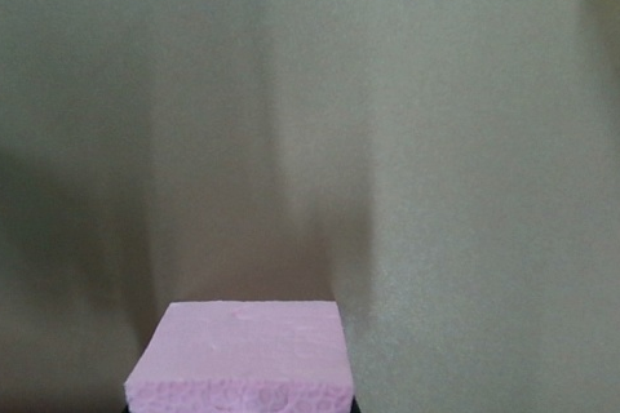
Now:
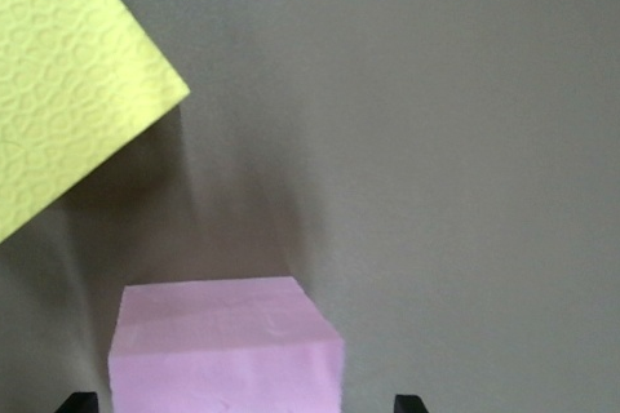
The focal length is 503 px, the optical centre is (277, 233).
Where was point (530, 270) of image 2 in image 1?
out of view
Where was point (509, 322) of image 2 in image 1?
out of view
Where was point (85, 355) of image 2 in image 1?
out of view
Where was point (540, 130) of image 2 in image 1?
out of view
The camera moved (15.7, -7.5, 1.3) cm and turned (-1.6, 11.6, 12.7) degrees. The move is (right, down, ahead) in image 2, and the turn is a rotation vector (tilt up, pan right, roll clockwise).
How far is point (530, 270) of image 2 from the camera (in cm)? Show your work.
Match in image 1: out of view, so can't triangulate
Depth ≈ 21.6 cm
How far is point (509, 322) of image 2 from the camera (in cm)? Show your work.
Match in image 1: out of view, so can't triangulate
Depth ≈ 21.9 cm
